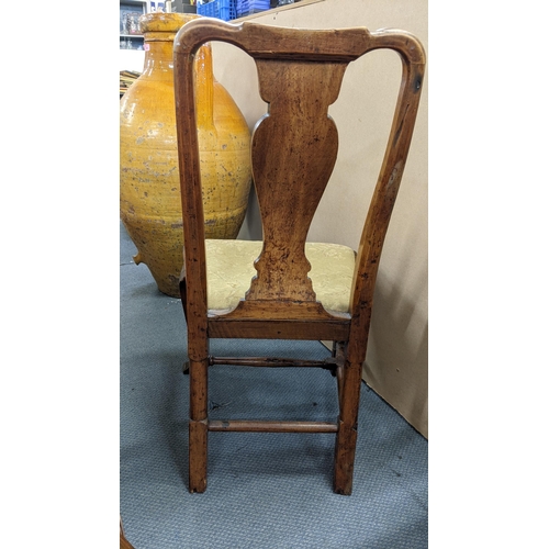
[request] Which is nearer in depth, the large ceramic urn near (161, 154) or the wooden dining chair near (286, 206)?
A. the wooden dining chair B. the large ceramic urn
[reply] A
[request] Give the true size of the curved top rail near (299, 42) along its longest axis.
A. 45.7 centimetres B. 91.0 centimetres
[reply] A
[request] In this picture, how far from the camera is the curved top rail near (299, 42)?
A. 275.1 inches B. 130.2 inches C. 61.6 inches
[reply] C
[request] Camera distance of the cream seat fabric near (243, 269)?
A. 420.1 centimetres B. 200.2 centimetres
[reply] B
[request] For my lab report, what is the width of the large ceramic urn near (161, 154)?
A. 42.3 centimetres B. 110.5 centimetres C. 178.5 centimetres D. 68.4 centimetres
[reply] A
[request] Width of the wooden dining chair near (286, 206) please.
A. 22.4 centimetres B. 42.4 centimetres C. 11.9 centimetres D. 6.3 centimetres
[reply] B
